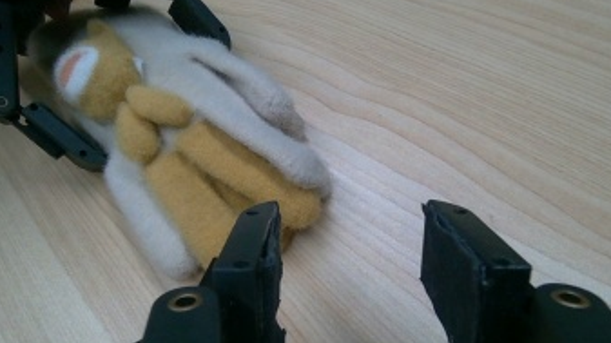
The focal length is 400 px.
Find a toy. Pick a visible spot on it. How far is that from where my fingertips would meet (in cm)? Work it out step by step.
Where the fingertips would meet: pixel (349, 227), depth ≈ 11.2 cm
Toy: pixel (189, 117), depth ≈ 16.8 cm
Ahead = object depth - fingertip depth = 16.8 - 11.2 = 5.6 cm
Right of the fingertips ≈ -6.4 cm
Down from the fingertips ≈ -4.4 cm
Distance = √(ahead² + right² + down²) = √(5.6² + (-6.4)² + (-4.4)²) = 9.6 cm
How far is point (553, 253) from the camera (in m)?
0.15
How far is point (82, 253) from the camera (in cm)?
17.6
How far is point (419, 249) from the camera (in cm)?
15.9
